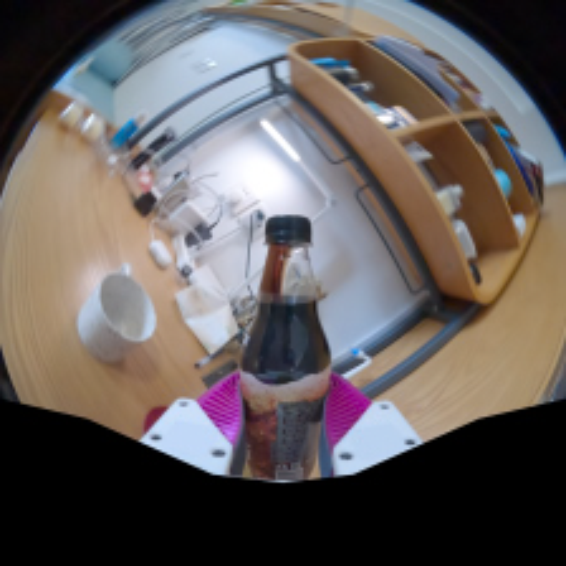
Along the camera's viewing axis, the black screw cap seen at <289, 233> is 103 mm out.
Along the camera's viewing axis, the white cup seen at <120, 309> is 212 mm out.
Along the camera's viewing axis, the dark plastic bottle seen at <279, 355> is 101 mm out.
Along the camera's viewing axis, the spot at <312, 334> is 106 mm out.
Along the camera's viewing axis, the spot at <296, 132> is 586 mm out.
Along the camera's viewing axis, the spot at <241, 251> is 618 mm out.
